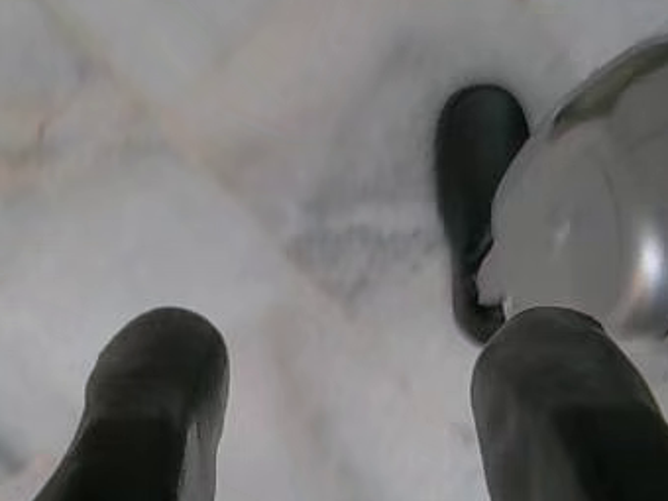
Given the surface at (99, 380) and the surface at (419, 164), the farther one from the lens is the surface at (419, 164).
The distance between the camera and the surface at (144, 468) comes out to 6.7 centimeters.
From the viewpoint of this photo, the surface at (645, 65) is 24.7 centimeters away.
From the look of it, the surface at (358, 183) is 57.6 centimeters from the camera.
